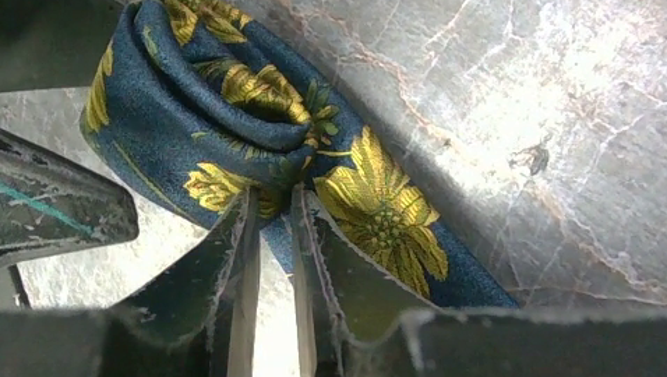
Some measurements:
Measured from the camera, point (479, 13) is 0.129 m away.
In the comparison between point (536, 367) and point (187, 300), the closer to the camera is point (536, 367).
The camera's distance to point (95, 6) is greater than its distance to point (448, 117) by 0.031 m.
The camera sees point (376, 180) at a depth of 0.138 m.
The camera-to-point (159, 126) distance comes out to 0.139 m.
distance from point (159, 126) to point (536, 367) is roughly 0.120 m
